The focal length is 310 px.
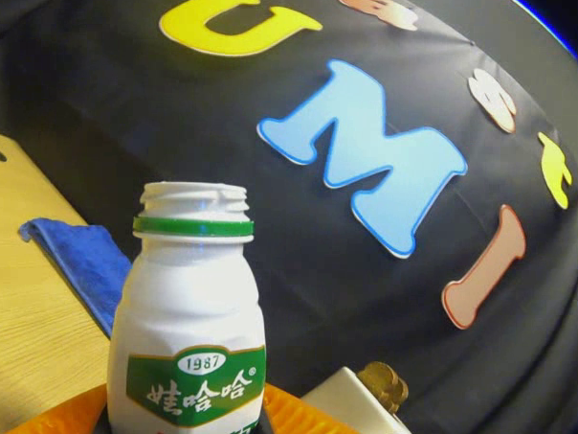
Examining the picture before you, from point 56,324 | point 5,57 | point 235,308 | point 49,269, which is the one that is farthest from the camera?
point 5,57

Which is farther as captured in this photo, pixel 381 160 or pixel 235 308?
pixel 381 160

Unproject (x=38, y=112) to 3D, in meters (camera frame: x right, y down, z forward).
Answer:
(-0.509, -0.293, 0.464)

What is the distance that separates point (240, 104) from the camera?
0.498 metres

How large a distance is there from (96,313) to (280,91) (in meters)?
0.494

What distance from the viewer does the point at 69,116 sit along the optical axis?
467mm

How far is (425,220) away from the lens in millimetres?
519

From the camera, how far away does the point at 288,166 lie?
19.35 inches

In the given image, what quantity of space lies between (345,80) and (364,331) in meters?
0.505

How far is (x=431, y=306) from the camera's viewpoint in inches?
20.12

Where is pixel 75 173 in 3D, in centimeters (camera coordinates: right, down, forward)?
(-38.6, -10.6, 46.0)

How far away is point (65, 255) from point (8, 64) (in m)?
0.571

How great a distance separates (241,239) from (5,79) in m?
0.748

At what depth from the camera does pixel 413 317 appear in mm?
504

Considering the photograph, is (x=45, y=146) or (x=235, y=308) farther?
(x=45, y=146)

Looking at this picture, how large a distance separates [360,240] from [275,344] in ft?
0.774

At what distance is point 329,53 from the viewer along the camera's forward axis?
1.788 feet

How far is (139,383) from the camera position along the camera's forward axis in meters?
0.066

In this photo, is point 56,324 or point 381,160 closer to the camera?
point 56,324

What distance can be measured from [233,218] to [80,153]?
54.3 cm

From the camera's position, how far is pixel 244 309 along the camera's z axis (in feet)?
0.276

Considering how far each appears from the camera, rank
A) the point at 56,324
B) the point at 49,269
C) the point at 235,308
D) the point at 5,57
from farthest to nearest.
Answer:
the point at 5,57
the point at 49,269
the point at 56,324
the point at 235,308

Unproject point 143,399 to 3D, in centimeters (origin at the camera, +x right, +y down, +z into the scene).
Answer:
(-3.8, 6.0, 6.5)
